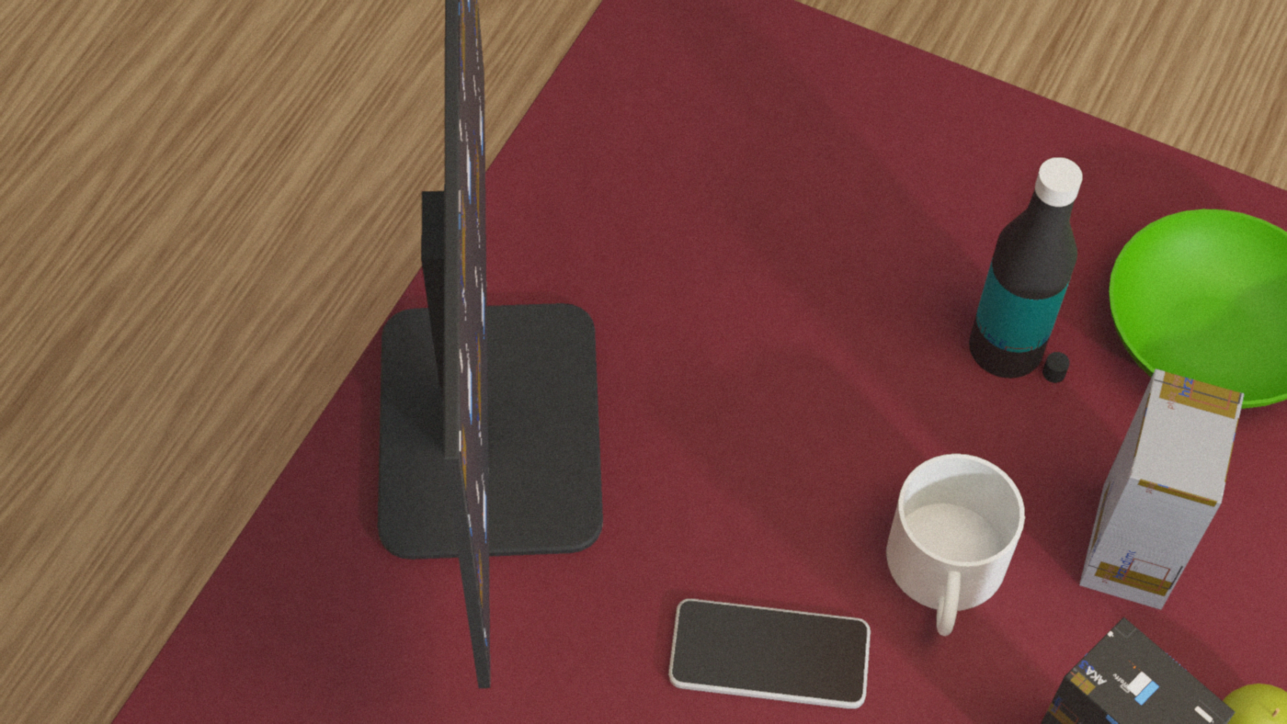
Operator: how about the cap at [1055, 367], is it farther than 4 ft from the camera
Robot: yes
Operator: Checking: how far is the mug at [955, 528] from my camera right now?
Robot: around 5.0 ft
Operator: Distance from camera to the box at [1162, 489]: does it exceed 2 ft?
Robot: yes
Operator: What's the camera depth reading for pixel [485, 564]?
Robot: around 4.4 ft
Operator: Guess how far pixel [270, 636] is from the lens.
Robot: around 4.9 ft
Operator: Which one is farther, camera-wise: pixel [402, 277] or pixel [1248, 699]?
Robot: pixel [402, 277]
Operator: How much distance separates the camera from the phone at [769, 653]?
Robot: around 4.8 ft
Operator: Say the depth of pixel [591, 481].
Robot: around 5.1 ft
